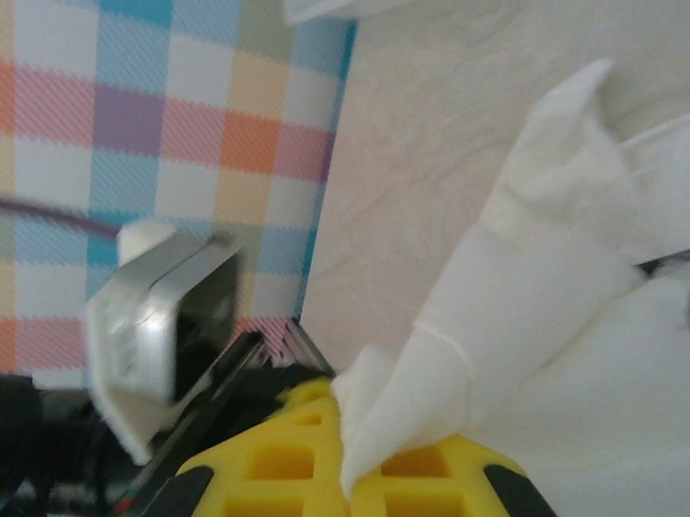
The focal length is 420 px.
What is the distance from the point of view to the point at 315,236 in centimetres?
77.5

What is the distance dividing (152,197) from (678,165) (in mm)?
623

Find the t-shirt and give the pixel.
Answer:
(518,312)

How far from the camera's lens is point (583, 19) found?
0.31m

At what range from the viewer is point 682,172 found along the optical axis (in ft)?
0.65

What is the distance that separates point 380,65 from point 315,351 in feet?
1.45

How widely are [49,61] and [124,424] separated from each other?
22.46 inches

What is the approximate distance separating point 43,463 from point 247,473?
15.0 centimetres

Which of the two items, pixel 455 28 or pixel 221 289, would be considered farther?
pixel 455 28

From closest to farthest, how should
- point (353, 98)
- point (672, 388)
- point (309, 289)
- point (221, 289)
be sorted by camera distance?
1. point (221, 289)
2. point (672, 388)
3. point (353, 98)
4. point (309, 289)

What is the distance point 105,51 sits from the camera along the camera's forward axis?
21.72 inches

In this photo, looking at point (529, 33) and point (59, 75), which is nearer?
point (529, 33)

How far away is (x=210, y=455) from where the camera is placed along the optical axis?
67 millimetres

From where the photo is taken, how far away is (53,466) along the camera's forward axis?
0.17 metres

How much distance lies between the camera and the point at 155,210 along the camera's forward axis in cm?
64.3

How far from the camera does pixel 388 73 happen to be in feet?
1.76

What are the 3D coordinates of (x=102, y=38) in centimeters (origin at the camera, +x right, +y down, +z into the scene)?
(-30.9, -29.0, 54.7)

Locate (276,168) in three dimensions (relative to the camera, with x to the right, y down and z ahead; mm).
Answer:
(-105, -152, 703)
